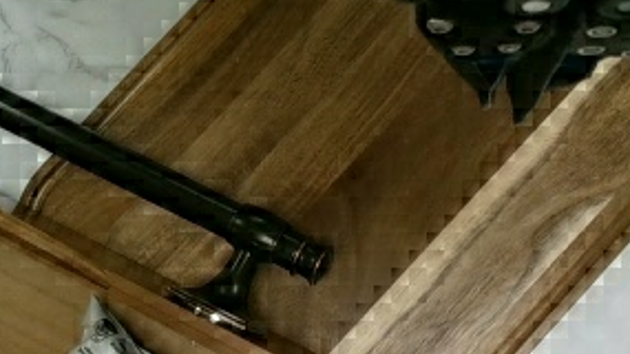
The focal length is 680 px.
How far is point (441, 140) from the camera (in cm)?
43.2
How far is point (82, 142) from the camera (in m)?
0.381
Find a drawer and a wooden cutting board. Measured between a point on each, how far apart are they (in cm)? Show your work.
Drawer: pixel (7, 284), depth ~ 42.6 cm
Wooden cutting board: pixel (295, 98), depth ~ 44.2 cm
Gap across the image ~ 21.3 cm
Depth gap = 44.2 - 42.6 = 1.6 cm
Total distance = sqrt(gap across the image**2 + depth gap**2) = sqrt(21.3**2 + 1.6**2) = 21.4 cm
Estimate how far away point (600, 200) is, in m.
0.424
